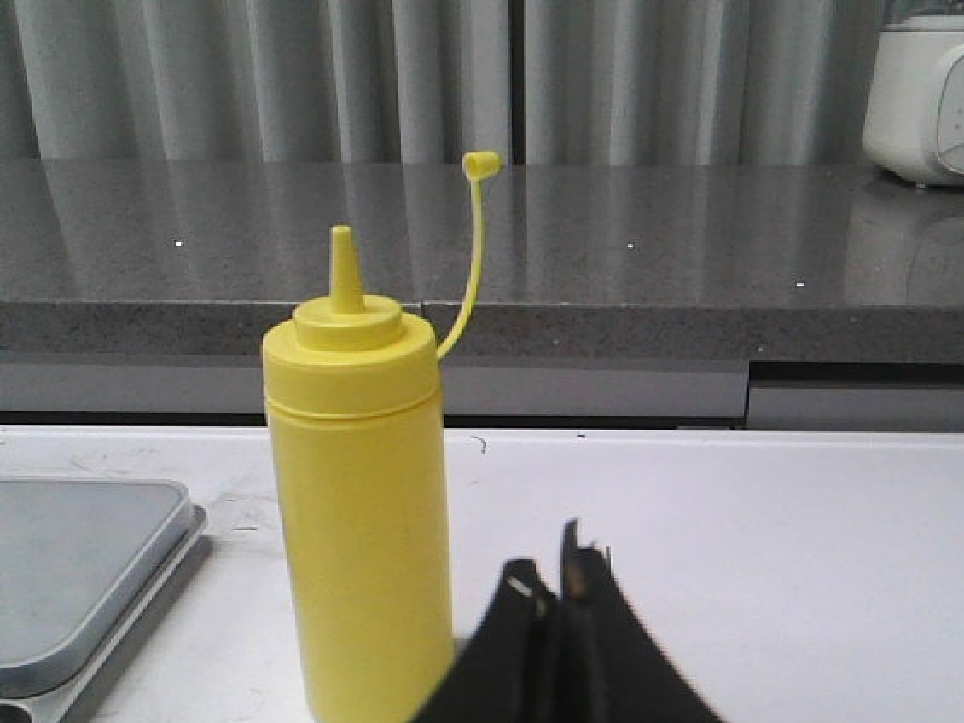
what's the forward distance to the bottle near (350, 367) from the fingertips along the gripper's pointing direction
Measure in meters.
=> 0.164 meters.
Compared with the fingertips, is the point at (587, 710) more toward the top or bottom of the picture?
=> Bottom.
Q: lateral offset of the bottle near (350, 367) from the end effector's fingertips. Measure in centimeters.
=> Left: 6.7 centimeters.
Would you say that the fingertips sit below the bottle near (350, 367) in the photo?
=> Yes.
